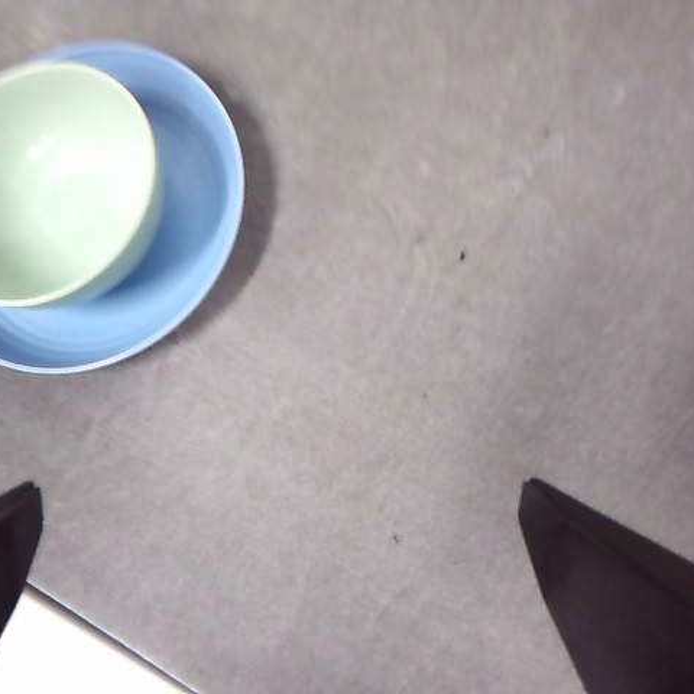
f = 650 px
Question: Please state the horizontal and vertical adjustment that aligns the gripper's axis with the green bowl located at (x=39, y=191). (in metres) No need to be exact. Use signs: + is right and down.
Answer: -0.15, -0.02

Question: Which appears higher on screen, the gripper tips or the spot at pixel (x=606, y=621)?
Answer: the gripper tips

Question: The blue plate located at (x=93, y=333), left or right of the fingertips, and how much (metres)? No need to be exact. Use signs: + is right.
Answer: -0.11

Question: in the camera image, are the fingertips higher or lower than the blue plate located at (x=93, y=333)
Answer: lower

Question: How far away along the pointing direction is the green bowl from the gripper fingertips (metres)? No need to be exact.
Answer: 0.30

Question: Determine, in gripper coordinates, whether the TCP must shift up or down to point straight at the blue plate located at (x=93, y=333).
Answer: down

